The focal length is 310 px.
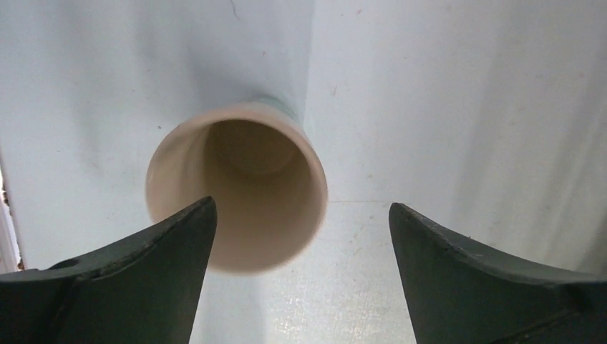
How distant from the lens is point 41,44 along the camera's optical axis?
0.248m

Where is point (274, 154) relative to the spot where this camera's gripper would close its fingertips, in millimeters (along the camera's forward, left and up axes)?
(136, 27, 35)

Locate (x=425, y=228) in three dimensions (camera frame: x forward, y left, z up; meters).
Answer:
(0.106, -0.042, -0.019)

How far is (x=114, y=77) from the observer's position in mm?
260

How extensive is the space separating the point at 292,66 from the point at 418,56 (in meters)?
0.110

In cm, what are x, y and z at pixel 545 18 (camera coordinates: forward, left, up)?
(25.9, -20.4, 13.2)

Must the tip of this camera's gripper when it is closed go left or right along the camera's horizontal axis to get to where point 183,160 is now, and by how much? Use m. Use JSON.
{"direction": "left", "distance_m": 0.069}

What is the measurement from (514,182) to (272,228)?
26.4 cm

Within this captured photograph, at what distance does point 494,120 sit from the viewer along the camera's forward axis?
0.289 metres

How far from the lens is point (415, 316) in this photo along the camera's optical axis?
0.380 ft

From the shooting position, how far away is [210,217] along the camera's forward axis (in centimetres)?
14.1

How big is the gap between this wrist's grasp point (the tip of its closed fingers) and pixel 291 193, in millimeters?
88

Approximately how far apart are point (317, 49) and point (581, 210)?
33.1cm

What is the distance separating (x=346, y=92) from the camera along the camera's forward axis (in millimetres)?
274

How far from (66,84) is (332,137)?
0.235 metres

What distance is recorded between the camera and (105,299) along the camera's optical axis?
0.068 m

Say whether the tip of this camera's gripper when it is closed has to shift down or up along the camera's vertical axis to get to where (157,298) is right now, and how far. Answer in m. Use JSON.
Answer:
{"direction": "down", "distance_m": 0.020}

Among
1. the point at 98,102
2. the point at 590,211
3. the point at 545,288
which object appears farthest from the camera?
the point at 590,211

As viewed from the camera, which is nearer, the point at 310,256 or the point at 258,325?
the point at 310,256

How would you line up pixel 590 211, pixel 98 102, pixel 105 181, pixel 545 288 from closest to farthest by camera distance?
pixel 545 288 → pixel 98 102 → pixel 105 181 → pixel 590 211

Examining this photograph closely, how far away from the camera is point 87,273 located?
0.065 m

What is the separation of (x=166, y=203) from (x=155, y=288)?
78 millimetres

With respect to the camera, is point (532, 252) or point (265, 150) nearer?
point (265, 150)

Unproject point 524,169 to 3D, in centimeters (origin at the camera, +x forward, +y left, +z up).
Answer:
(30.9, -22.2, 0.4)

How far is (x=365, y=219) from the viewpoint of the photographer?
321 millimetres

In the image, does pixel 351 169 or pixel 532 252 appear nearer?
pixel 351 169

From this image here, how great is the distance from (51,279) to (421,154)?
29.3 cm
